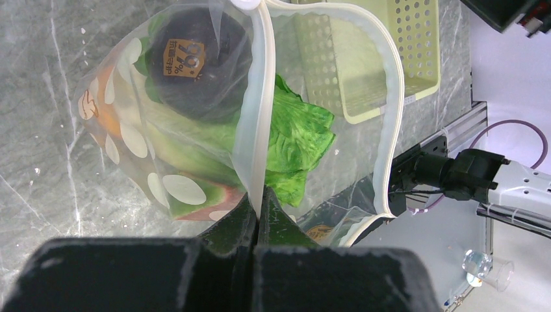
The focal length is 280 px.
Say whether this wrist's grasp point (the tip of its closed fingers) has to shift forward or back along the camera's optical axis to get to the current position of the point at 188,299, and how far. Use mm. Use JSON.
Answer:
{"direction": "back", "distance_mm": 116}

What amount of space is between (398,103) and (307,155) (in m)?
0.078

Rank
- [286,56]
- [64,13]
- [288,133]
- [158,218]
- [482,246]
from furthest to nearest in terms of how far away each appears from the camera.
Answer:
[482,246]
[286,56]
[158,218]
[64,13]
[288,133]

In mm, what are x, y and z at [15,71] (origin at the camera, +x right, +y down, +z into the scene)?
(-236, -79, 253)

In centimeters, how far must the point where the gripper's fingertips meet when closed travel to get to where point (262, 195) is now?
2.6

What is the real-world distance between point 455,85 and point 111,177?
0.682 meters

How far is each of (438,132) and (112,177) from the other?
0.624 meters

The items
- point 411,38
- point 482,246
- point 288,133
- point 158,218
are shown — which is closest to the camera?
point 288,133

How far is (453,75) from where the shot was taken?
608 millimetres

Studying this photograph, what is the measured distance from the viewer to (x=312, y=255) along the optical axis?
3.3 cm

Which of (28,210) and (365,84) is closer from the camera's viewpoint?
(28,210)

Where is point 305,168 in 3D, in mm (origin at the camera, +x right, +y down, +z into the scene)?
(22, 8, 202)

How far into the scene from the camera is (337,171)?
1.566 feet

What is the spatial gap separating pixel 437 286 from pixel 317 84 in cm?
68.7

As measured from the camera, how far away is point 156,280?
1.24 inches

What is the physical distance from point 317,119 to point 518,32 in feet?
2.120

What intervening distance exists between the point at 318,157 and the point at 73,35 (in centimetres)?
26.3

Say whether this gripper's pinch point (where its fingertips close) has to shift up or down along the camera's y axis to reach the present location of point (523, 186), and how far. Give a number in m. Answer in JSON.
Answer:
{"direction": "down", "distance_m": 0.026}

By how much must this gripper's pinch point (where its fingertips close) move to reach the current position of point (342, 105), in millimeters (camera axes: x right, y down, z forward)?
(89, -82, 196)

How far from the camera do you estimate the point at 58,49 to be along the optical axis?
0.869 feet

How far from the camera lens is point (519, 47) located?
1.963 ft

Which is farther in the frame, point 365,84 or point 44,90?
point 365,84

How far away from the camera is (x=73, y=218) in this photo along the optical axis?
29.6 cm

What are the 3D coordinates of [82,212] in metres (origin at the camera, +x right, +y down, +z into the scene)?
(-0.206, 0.059, 0.299)

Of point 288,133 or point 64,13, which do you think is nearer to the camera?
point 288,133

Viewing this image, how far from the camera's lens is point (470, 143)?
693 mm

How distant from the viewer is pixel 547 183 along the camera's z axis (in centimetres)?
40.8
